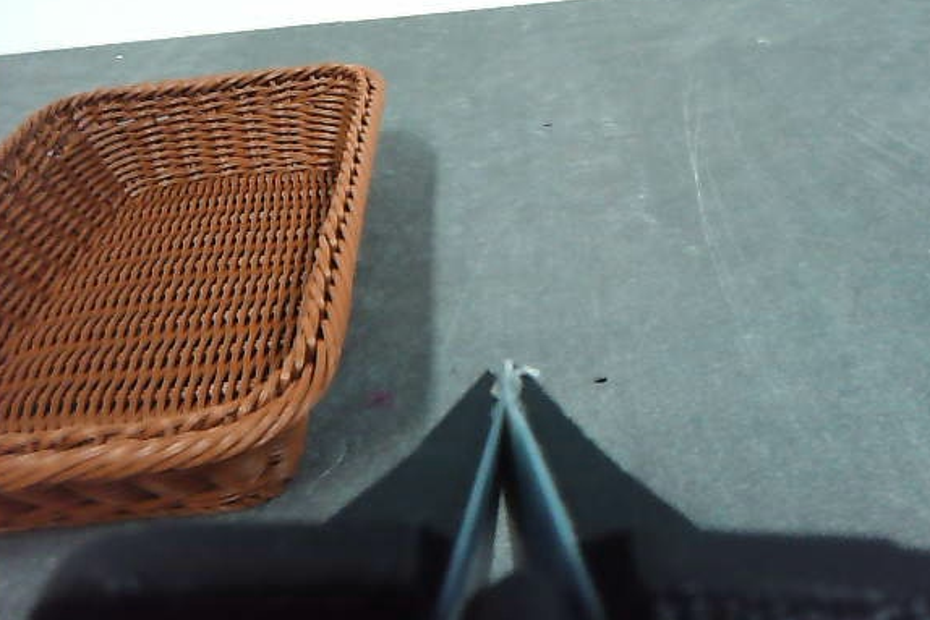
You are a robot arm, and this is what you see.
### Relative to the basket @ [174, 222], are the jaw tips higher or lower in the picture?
The jaw tips are lower in the picture.

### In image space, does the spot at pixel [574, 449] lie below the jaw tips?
Yes.

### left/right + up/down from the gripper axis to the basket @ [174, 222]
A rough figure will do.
It's 184 mm left and 61 mm down.

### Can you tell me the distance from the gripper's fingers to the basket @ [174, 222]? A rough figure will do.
327 mm, roughly.

